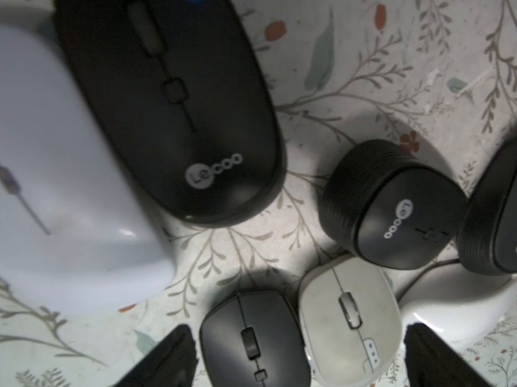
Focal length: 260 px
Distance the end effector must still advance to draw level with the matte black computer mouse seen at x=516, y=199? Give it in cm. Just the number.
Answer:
7.4
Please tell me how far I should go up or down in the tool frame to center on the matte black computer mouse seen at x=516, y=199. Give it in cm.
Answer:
up by 1.4
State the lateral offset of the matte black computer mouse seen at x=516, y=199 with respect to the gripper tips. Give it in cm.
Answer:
right by 13.3
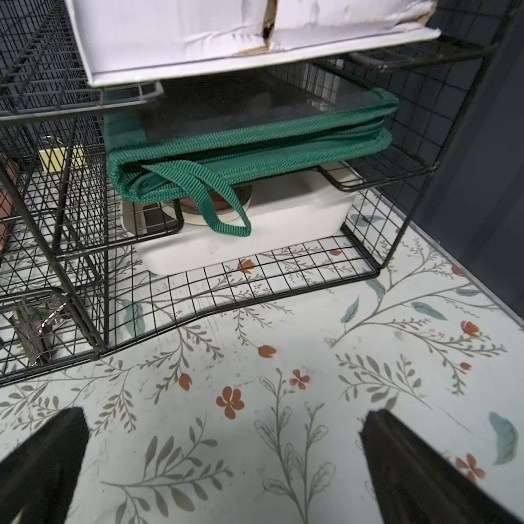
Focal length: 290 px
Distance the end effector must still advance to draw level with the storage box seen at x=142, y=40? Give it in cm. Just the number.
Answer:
7.8
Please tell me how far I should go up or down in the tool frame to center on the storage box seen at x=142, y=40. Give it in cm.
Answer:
up by 10.8
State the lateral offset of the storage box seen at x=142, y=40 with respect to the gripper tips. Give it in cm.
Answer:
left by 3.6
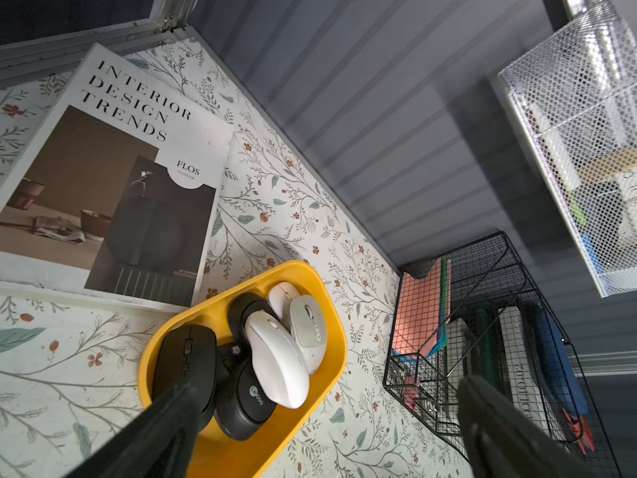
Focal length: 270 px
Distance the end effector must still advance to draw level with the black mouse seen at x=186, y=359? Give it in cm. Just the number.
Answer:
12.9
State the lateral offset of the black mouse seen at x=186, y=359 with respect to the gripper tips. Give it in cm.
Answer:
left by 14.1
